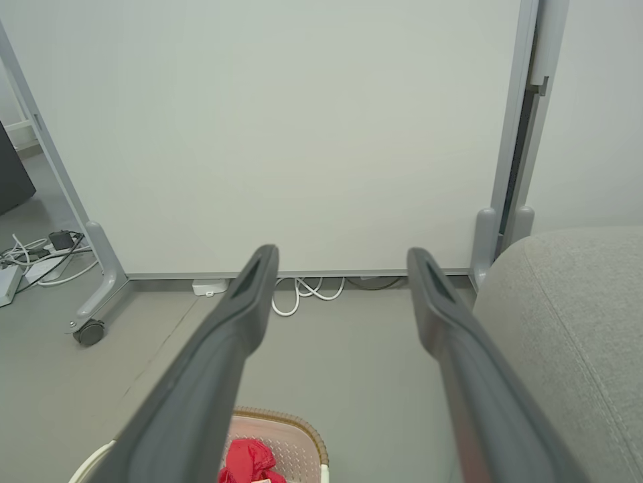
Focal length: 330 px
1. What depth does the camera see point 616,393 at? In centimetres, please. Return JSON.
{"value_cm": 22.0}
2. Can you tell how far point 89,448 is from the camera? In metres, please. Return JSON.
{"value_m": 0.594}
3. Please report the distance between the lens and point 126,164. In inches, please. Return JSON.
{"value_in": 29.7}
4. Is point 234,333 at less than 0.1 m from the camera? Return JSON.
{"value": true}
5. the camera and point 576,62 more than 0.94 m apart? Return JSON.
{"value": false}
